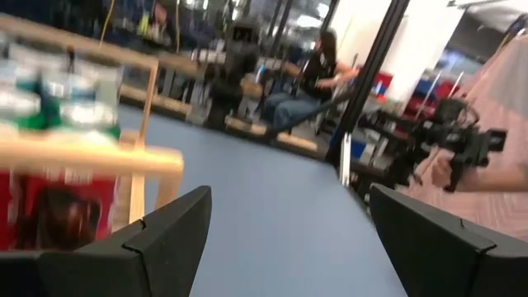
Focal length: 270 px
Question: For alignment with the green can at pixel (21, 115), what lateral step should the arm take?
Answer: Best guess: 23.2 centimeters left.

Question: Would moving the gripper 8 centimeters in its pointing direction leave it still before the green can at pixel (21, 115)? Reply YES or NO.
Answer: YES

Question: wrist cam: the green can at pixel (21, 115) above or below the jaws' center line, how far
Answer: Just 0.3 centimeters up.

